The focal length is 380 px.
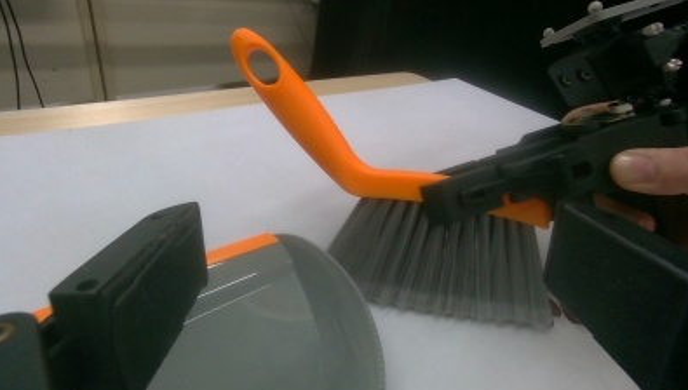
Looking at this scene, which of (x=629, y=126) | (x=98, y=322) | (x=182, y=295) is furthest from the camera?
(x=629, y=126)

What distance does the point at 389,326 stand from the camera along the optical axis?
0.688 feet

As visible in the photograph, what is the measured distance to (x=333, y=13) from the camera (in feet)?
4.921

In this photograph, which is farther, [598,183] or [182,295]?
[598,183]

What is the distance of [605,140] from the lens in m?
0.178

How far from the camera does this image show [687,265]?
0.208 feet

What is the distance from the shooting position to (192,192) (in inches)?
10.85

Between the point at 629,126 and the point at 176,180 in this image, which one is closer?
the point at 629,126

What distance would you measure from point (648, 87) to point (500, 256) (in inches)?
4.55

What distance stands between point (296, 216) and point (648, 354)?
0.739ft

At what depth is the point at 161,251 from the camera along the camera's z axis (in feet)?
0.230

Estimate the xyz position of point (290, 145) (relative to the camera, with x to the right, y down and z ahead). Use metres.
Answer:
(-0.052, -0.048, 0.363)

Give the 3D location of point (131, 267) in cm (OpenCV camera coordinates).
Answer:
(-3.6, 1.2, 6.3)

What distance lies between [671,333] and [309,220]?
0.740 feet

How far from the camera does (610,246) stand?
0.076 m

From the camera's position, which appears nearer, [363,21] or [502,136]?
[502,136]

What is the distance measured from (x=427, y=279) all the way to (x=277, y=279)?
88 mm

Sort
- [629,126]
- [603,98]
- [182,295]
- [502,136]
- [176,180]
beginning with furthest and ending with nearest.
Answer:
[502,136] → [176,180] → [603,98] → [629,126] → [182,295]

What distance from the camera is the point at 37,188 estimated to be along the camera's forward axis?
24.6cm

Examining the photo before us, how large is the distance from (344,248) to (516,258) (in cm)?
10.6

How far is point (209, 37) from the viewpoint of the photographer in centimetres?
144.5

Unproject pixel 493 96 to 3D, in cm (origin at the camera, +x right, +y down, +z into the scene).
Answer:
(25.4, -16.7, 64.2)

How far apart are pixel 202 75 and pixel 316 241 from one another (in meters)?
1.461
